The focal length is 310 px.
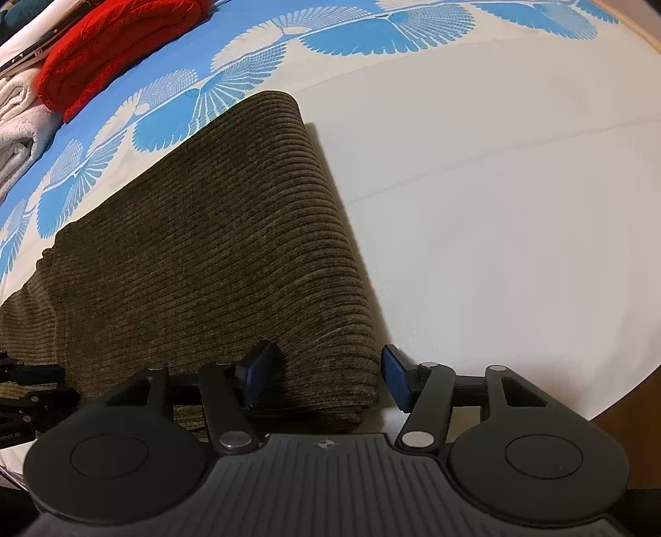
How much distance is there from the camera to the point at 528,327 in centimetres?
16.2

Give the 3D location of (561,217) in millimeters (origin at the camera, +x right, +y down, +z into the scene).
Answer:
(172, -44, 177)

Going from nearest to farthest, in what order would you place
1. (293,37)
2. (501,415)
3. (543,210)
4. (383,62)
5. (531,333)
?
(501,415)
(531,333)
(543,210)
(383,62)
(293,37)

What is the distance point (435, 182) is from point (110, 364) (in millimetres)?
278

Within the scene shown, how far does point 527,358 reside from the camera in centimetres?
15.6

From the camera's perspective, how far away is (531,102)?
217 mm

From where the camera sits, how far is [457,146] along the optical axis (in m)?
0.219

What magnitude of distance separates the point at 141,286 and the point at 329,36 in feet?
1.321

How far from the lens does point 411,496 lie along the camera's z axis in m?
0.041

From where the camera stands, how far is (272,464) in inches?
1.96

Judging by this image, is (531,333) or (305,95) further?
(305,95)

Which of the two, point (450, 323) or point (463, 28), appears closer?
point (450, 323)

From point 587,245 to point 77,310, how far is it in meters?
0.418

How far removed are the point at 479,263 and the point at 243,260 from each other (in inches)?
5.81

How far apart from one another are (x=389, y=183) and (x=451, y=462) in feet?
0.671

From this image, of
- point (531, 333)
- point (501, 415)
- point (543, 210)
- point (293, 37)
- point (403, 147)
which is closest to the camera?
point (501, 415)

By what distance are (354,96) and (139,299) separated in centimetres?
26.5

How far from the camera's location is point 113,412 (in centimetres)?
5.5

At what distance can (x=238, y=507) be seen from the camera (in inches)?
1.49

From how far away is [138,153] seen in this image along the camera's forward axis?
352 mm

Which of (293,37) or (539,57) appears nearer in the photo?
(539,57)

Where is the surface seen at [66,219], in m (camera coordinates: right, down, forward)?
(-0.424, -0.094, 0.360)

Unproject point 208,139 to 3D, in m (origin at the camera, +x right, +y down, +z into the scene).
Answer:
(-0.088, -0.101, 0.197)
